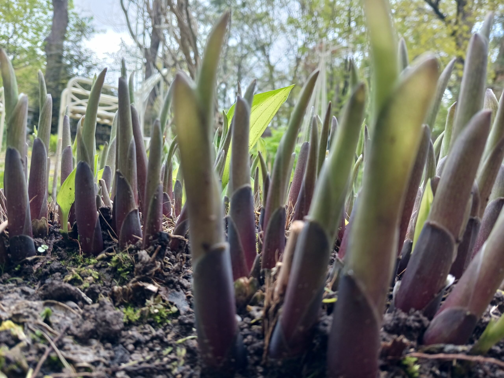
In this image, the depth of the bright green leaf at pixel 258,117 is roughly 25.9 centimetres.
